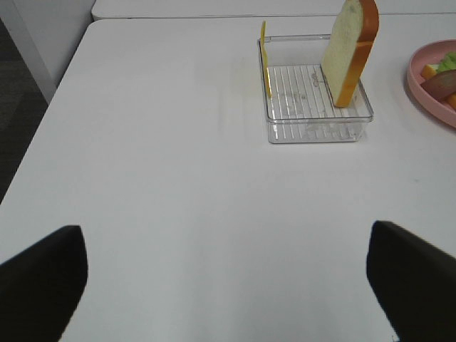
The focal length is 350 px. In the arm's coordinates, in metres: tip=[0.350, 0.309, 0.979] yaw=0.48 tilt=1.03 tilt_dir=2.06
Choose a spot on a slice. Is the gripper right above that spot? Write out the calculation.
Slice: at (355, 28)
Where the gripper would land: below the picture
Gap right in the picture ≈ 0.164 m
Gap up in the picture ≈ 0.353 m
Picture right, in the arm's axes = (cos(yaw), sin(yaw)) = (cos(0.48), sin(0.48)) = (0.887, 0.462)
Picture up, in the arm's axes = (-sin(yaw), cos(yaw)) = (-0.462, 0.887)
Move = gap right × picture right + gap up × picture up = 0.164 × (0.887, 0.462) + 0.353 × (-0.462, 0.887) = (-0.018, 0.389) m
Goal = tip + move = (0.350, 0.309) + (-0.018, 0.389) = (0.332, 0.698) m
Length of the move = √((-0.018)² + 0.389²) = 0.389 m
Lined up (within 0.02 m)? 0.389 ≥ 0.02, so no
